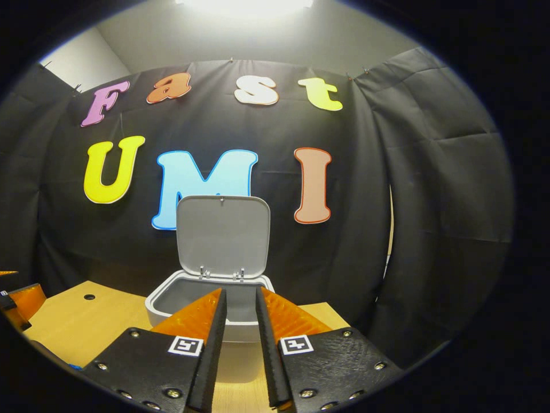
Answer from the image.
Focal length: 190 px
* **viewer distance to the spot at <125, 261>:** 20.1 inches
* **the spot at <385, 269> depth (from camera):** 25.9 inches
* **estimated depth of the spot at <157, 334>:** 2.0 inches
* **measured distance the spot at <102, 229> to the spot at <262, 186>:** 26.6 inches
* **distance the spot at <183, 144> to the spot at <157, 334>:** 26.7 inches
